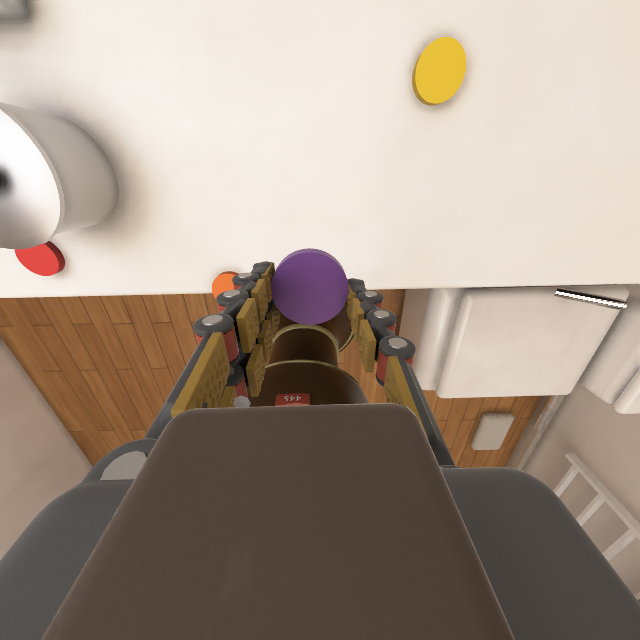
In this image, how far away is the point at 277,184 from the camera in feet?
1.003

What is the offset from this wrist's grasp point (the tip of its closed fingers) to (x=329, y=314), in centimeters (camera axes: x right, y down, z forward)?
(1.2, 0.6, 0.5)

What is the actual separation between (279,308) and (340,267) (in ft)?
0.153

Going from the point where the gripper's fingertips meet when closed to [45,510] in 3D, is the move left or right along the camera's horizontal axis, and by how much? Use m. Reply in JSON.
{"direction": "left", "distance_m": 0.038}

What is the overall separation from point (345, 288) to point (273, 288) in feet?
0.146

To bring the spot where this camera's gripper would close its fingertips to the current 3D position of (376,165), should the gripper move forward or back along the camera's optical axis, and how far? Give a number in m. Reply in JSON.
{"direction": "forward", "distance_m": 0.130}

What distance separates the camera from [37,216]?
0.757 feet

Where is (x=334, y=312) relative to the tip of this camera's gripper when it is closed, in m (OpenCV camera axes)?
(0.015, 0.005, 0.004)

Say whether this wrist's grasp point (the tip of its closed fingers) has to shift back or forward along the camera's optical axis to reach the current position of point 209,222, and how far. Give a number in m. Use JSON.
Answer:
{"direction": "forward", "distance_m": 0.156}

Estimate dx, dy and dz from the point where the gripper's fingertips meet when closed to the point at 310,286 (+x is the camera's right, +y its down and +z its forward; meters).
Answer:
(0.000, -0.011, -0.005)

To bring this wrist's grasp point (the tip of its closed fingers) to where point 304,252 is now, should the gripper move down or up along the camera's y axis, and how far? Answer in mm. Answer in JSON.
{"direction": "up", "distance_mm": 29}

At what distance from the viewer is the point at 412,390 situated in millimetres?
88

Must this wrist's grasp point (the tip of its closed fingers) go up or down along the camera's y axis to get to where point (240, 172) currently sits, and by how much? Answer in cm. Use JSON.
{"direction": "up", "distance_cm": 15.6}

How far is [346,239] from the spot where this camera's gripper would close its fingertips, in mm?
197

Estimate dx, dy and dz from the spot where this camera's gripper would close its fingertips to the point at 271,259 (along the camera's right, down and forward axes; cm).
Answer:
(-5.8, -6.9, 17.9)

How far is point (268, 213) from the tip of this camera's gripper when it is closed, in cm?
20.1

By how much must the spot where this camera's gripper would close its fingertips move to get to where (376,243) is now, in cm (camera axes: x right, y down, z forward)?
(7.9, -8.8, 17.3)

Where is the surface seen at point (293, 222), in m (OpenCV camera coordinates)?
(-0.033, -0.120, 0.326)

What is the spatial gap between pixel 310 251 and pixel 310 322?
0.046 metres

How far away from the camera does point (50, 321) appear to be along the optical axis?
1345 mm
